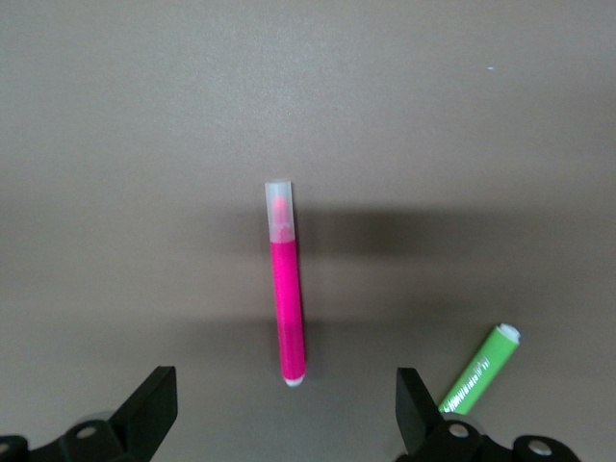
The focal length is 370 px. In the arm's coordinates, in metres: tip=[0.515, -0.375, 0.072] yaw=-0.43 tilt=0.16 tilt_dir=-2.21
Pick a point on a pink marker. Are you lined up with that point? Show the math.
Pink marker: at (289, 295)
Where the gripper would land: (298, 307)
Offset right in the picture ≈ -0.005 m
Offset up in the picture ≈ 0.009 m
Picture right, in the arm's axes = (cos(yaw), sin(yaw)) = (cos(-0.43), sin(-0.43)) = (0.909, -0.417)
Picture up, in the arm's axes = (-sin(yaw), cos(yaw)) = (0.417, 0.909)
Move = offset right × picture right + offset up × picture up = -0.005 × (0.909, -0.417) + 0.009 × (0.417, 0.909) = (-0.001, 0.010) m
Goal = tip + move = (0.515, -0.375) + (-0.001, 0.010) = (0.514, -0.365) m
Length of the move = √((-0.001)² + 0.010²) = 0.010 m
Lined up (within 0.02 m)? 0.010 < 0.02, so yes
